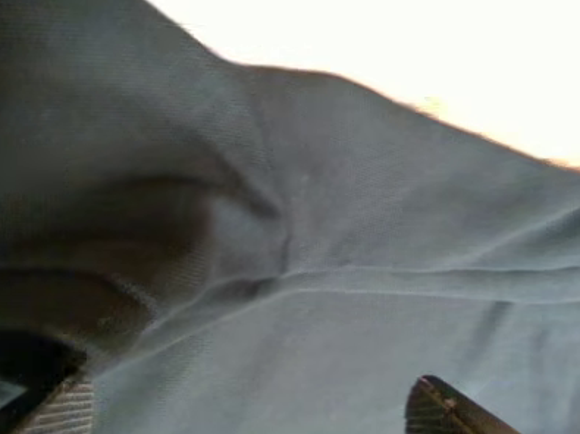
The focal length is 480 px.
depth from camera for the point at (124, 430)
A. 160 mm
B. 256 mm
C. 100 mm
A

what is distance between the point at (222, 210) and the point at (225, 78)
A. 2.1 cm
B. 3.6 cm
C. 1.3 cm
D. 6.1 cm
B

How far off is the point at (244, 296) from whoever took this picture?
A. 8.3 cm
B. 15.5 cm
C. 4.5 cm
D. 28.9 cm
B

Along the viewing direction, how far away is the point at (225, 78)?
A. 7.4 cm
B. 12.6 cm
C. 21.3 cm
B

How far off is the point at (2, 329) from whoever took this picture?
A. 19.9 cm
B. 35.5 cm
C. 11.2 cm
C

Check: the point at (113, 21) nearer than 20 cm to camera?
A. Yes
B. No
A

